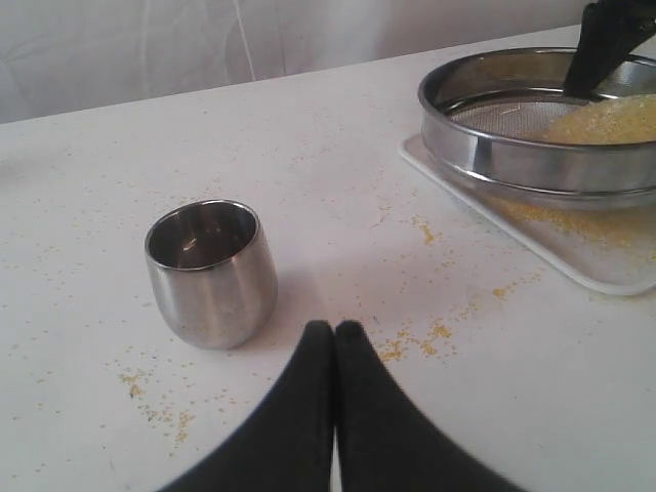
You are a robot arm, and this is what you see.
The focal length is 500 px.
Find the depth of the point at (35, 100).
27.7 inches.
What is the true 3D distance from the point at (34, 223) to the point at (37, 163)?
5.0 inches.
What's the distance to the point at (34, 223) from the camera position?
17.5 inches.
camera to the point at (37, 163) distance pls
21.3 inches.
